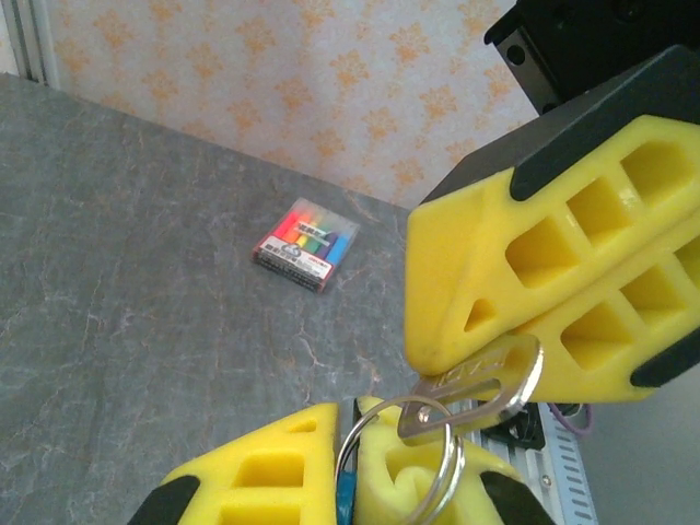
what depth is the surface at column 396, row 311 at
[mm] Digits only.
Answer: 532
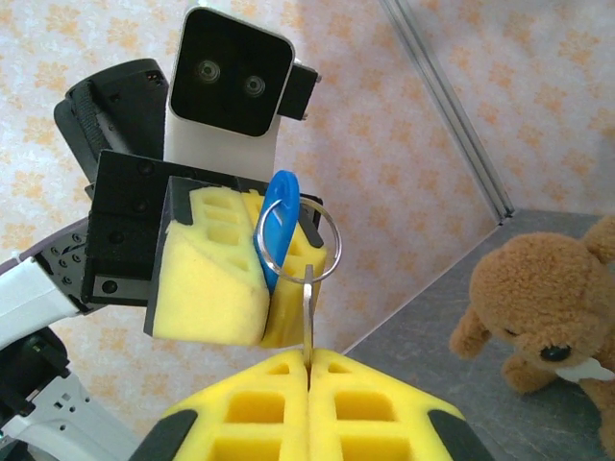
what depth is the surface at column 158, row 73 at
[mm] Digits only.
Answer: 220
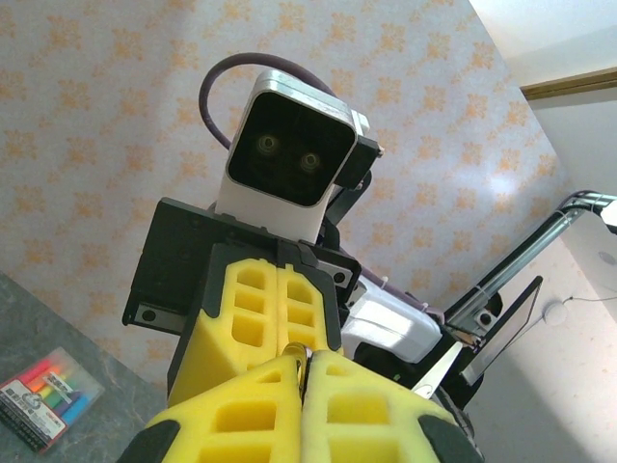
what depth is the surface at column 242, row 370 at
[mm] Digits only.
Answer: 105
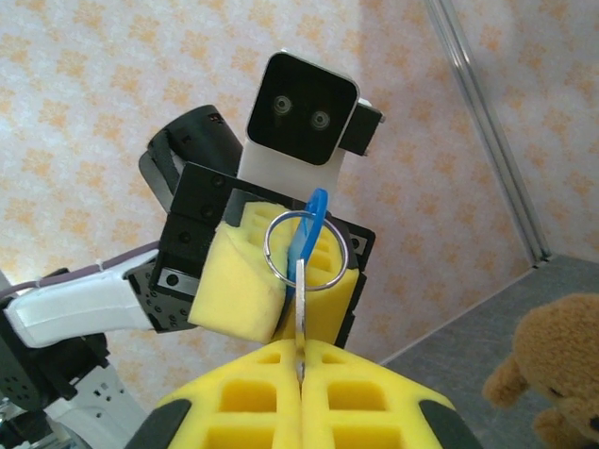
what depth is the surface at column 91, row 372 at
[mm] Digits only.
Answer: 424
